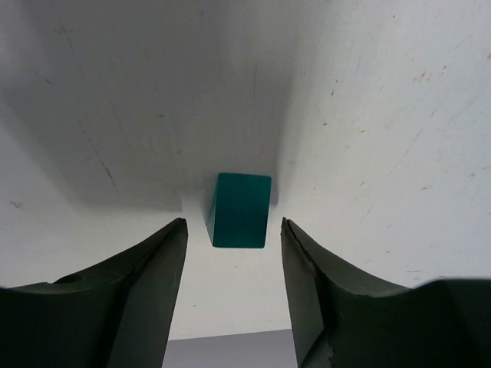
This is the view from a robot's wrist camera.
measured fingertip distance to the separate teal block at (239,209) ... 12 mm
